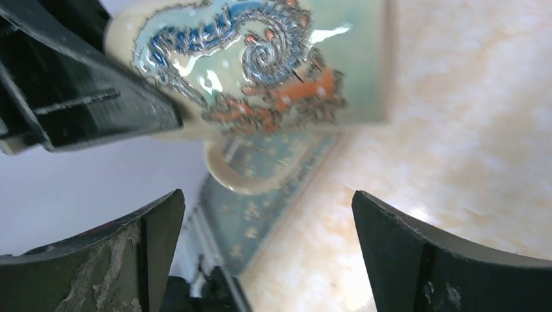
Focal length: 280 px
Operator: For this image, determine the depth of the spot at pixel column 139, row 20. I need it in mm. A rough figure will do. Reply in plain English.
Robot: I'd say 132 mm.
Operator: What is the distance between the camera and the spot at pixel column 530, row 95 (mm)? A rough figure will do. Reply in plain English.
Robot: Estimated at 273 mm.
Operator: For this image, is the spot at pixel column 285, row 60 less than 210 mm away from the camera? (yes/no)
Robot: yes
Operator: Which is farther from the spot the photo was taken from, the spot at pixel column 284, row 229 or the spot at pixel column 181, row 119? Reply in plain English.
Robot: Probably the spot at pixel column 284, row 229.
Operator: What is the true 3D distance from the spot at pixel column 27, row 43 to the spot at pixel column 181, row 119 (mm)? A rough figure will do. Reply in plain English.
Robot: Looks like 83 mm.
